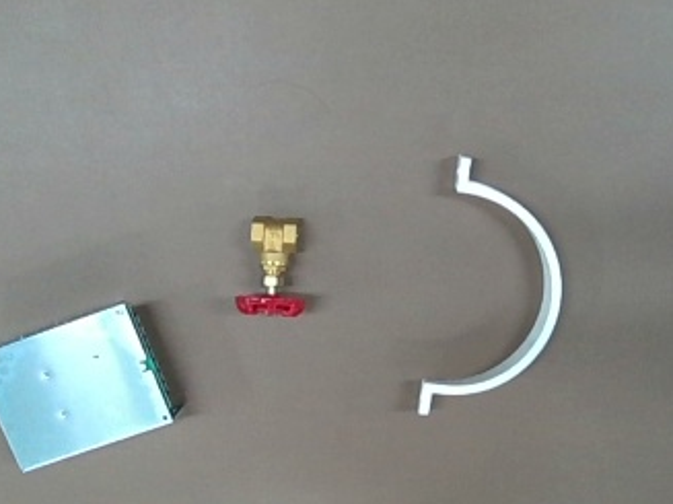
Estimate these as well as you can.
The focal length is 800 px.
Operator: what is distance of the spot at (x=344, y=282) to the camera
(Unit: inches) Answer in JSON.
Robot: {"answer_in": 24.4}
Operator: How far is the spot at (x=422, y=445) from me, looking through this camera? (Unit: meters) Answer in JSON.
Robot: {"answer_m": 0.636}
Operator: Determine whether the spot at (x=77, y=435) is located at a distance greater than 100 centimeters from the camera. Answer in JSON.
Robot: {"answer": false}
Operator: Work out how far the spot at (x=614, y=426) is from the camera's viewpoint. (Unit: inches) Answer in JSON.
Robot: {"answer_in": 24.7}
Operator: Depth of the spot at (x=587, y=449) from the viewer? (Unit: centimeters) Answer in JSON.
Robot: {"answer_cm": 63.1}
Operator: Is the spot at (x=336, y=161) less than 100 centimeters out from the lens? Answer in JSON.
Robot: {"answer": true}
